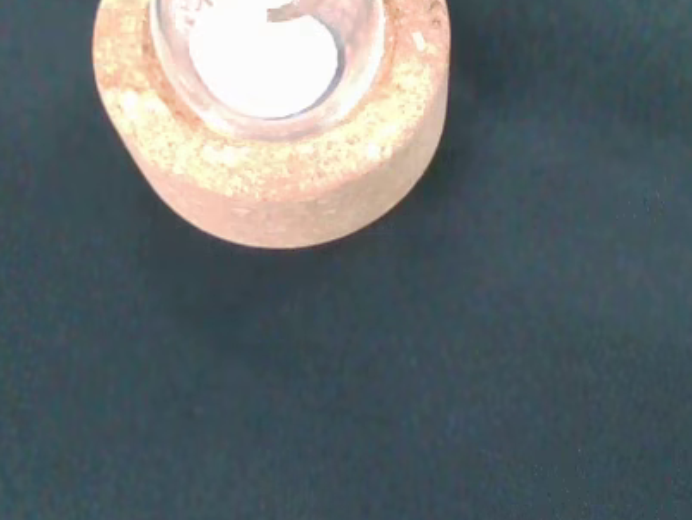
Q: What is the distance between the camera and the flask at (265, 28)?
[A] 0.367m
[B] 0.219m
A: B
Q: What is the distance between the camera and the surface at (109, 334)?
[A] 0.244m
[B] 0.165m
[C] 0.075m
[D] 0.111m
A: A
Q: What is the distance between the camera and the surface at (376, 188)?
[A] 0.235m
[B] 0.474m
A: A
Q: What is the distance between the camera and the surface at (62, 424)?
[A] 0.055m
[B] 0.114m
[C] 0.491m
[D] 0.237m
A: D
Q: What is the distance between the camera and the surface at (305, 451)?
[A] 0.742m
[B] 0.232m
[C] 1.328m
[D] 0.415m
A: B
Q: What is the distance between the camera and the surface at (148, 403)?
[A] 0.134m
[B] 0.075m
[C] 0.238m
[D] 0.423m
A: C
